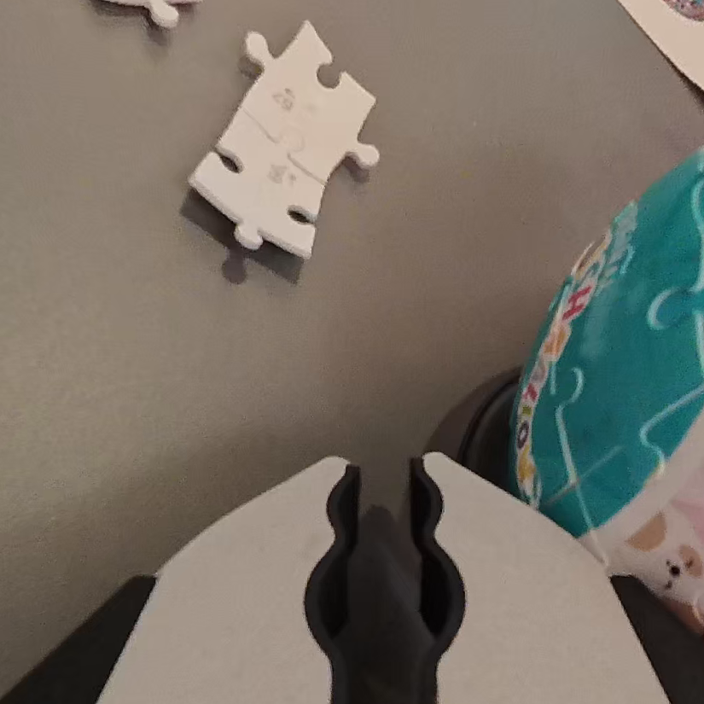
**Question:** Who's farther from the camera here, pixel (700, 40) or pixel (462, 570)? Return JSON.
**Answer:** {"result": "pixel (700, 40)"}

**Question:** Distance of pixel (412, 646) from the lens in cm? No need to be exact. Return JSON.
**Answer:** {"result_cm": 14}

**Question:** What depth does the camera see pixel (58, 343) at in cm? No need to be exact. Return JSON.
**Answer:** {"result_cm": 14}

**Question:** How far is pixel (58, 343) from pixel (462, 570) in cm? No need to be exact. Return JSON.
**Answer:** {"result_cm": 9}

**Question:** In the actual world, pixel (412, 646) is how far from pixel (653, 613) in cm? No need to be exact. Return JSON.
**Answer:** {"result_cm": 7}

